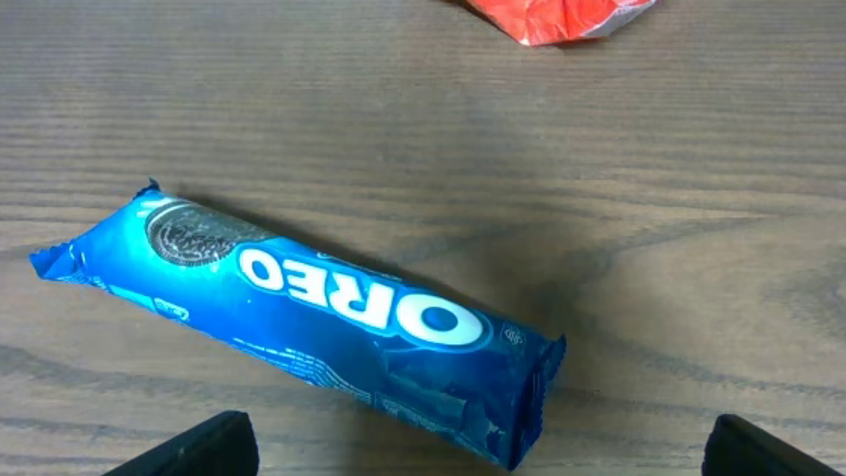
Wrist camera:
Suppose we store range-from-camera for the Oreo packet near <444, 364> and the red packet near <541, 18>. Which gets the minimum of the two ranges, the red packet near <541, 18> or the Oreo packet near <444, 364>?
The Oreo packet.
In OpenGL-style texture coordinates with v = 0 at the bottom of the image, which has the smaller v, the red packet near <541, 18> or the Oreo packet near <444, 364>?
The Oreo packet.
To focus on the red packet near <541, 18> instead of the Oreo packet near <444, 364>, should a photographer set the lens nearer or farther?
Farther.
